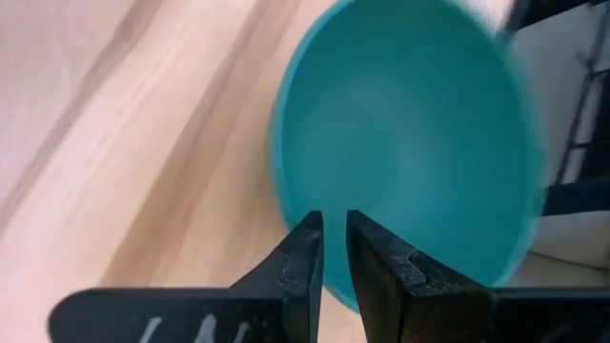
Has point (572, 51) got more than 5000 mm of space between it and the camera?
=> Nope
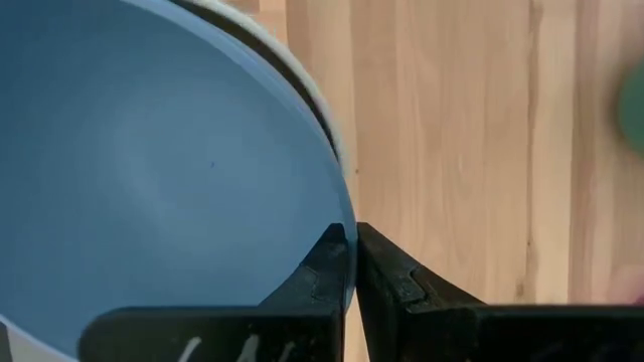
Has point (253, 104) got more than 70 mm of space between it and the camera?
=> Yep
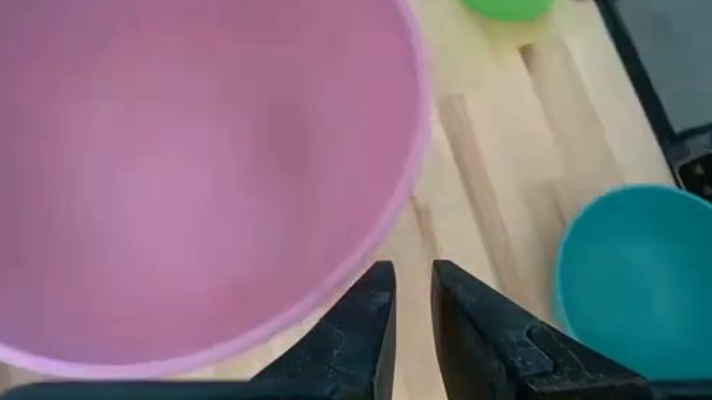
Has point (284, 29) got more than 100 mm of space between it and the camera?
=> Yep
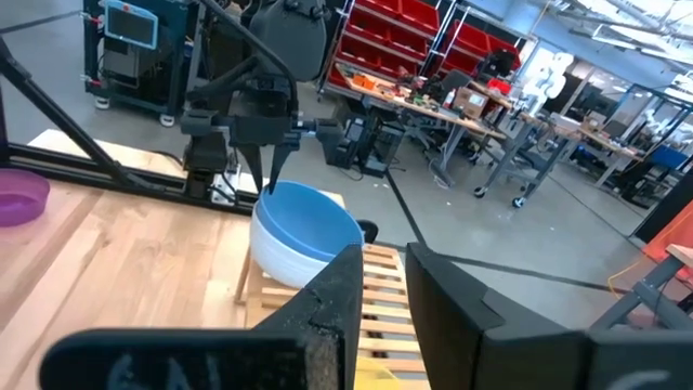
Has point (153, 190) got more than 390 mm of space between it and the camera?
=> Yep
